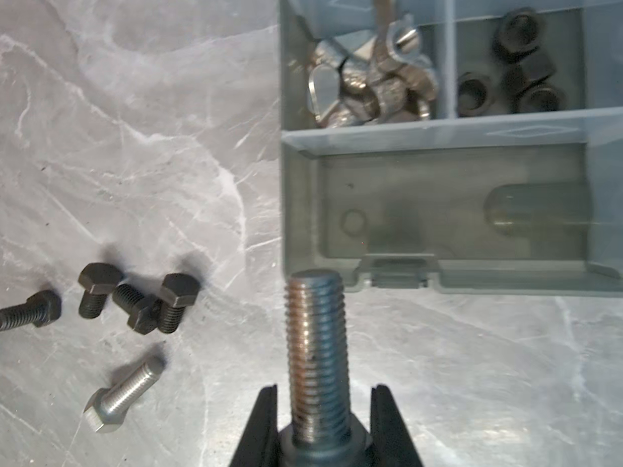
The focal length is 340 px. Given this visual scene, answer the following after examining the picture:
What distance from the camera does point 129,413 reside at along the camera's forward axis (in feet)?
0.821

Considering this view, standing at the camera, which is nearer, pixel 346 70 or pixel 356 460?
pixel 356 460

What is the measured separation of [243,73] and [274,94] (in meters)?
0.025

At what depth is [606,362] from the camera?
0.170 metres

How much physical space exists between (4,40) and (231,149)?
0.687 feet

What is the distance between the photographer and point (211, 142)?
22.2 cm

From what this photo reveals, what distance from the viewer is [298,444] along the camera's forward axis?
2.91 inches

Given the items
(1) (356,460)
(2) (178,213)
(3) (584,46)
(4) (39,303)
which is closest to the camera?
(1) (356,460)

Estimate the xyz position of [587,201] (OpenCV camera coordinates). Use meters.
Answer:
(0.141, -0.016, 0.165)

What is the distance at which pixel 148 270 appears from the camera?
240 mm

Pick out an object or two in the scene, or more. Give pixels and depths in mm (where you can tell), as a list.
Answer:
- box (534, 279)
- loose silver screw (124, 397): 232 mm

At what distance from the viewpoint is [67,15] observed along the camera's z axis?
0.810 feet

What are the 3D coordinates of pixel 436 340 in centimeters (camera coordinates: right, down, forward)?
(7.1, 5.6, 19.0)

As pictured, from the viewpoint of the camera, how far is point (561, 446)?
0.584 feet

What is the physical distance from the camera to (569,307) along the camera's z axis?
6.77 inches

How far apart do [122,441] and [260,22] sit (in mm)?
282

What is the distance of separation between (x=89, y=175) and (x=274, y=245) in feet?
0.483

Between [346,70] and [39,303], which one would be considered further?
[39,303]
